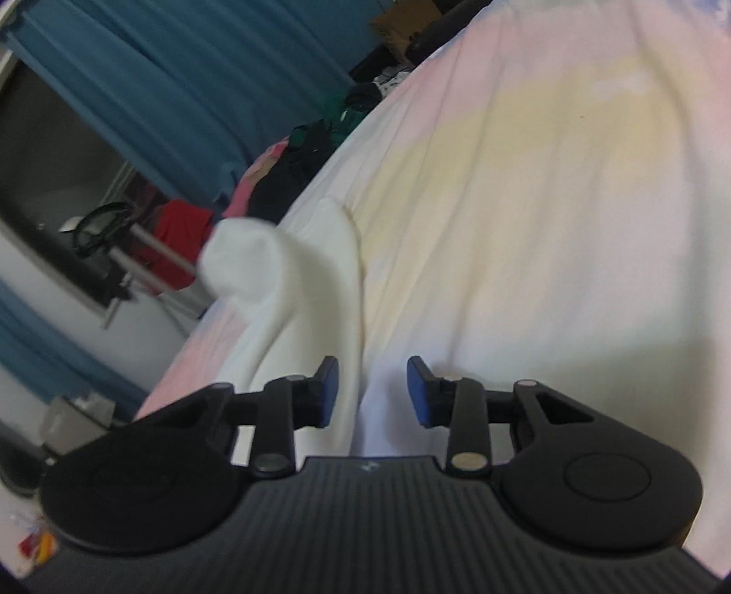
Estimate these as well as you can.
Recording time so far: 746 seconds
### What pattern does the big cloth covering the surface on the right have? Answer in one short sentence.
It has soft, blurry bands of pale pink, yellow and white.

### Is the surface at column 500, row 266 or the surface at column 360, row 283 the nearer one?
surface at column 500, row 266

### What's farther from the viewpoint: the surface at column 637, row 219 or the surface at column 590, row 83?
surface at column 590, row 83

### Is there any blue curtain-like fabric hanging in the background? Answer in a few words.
Yes, there is.

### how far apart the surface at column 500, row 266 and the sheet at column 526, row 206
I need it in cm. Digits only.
5.2

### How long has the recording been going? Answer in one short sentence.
The recording has been going for 746 seconds.

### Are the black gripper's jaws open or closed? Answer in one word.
Open

